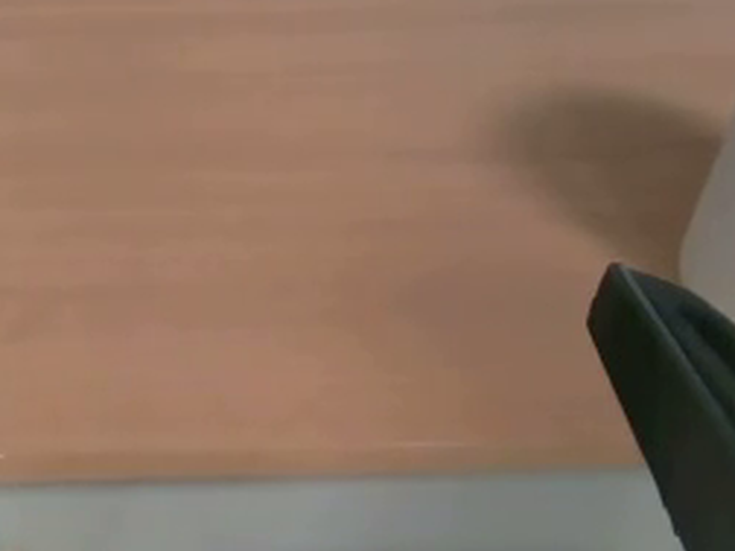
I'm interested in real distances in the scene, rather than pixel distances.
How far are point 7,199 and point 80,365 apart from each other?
161 mm

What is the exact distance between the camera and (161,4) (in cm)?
79.9

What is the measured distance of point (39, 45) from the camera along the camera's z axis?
0.720 m

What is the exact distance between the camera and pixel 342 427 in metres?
0.423

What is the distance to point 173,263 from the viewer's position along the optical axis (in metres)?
0.508

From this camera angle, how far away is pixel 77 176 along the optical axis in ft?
1.873

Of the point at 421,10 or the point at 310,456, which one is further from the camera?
the point at 421,10

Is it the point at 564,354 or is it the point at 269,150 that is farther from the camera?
the point at 269,150

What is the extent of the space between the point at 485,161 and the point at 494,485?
9.69 inches

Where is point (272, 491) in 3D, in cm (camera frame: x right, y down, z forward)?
(-4.3, 9.6, 41.7)

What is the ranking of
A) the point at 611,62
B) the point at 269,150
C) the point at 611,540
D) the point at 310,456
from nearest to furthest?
the point at 310,456 → the point at 611,540 → the point at 269,150 → the point at 611,62

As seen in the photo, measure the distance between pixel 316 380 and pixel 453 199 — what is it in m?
0.182

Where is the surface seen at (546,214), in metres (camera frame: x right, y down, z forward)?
(0.098, -0.034, 0.581)

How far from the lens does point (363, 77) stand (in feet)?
2.324

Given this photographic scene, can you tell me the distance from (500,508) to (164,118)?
0.344m

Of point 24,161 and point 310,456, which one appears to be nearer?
point 310,456

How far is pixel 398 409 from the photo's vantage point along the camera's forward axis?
43.6 cm

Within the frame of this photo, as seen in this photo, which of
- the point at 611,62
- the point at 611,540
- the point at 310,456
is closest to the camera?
the point at 310,456

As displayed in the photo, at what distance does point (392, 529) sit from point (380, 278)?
0.132 meters

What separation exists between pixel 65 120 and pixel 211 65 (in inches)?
5.18

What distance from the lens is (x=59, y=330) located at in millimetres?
454

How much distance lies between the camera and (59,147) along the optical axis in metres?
0.595

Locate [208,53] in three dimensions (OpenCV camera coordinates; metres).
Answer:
(-0.123, -0.168, 0.724)
